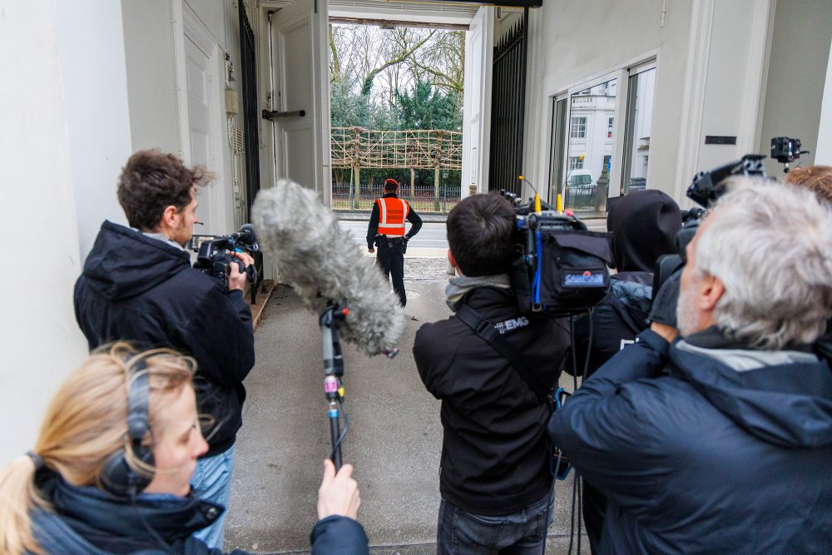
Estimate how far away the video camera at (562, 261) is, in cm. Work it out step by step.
Edges: (537, 194), (537, 316)
True size ≈ 32.0 cm
Apparent size = 316 - 194 = 122 px
Focal length ≈ 510 px
Depth = focal length × true size / apparent size = 510 × 32.0 / 122 = 133.8 cm
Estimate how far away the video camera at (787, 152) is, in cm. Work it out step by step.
Edges: (771, 138), (793, 163)
True size ≈ 15.9 cm
Apparent size = √((793 - 771)² + (163 - 138)²) = 33 px
Depth = focal length × true size / apparent size = 510 × 15.9 / 33 = 245.7 cm
